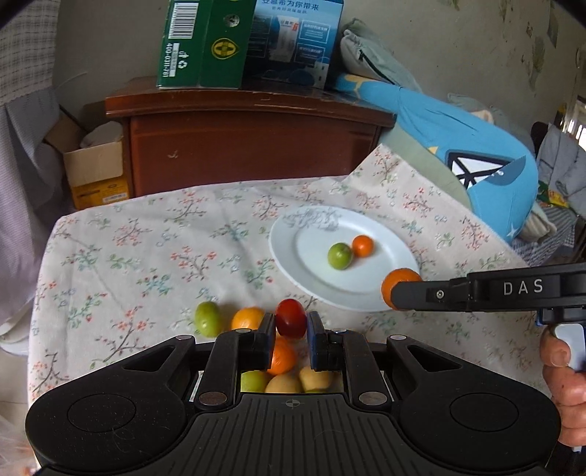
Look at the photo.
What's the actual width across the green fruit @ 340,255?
31 mm
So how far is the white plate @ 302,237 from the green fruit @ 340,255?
72 mm
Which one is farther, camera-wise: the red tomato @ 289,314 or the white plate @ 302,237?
the white plate
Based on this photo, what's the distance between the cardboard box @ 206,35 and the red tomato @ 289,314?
338 mm
